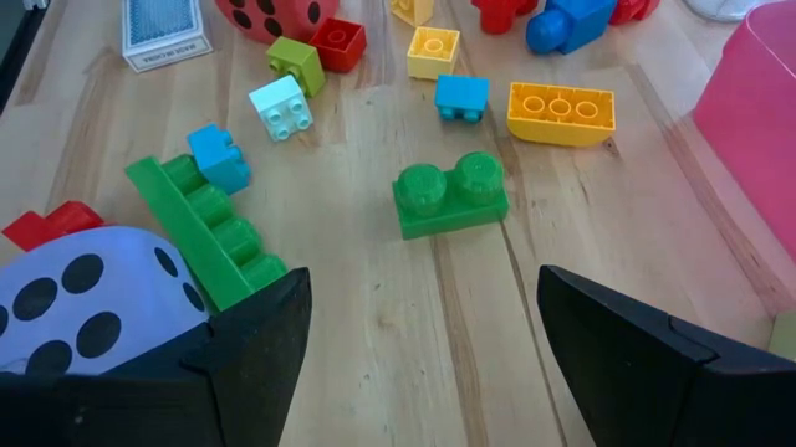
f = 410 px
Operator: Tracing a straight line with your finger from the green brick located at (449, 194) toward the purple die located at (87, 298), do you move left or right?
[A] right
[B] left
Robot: [B]
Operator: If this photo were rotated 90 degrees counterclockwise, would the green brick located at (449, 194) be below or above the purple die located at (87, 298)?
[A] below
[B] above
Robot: [B]
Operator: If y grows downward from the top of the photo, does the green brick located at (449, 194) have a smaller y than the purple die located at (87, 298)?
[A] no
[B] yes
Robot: [B]
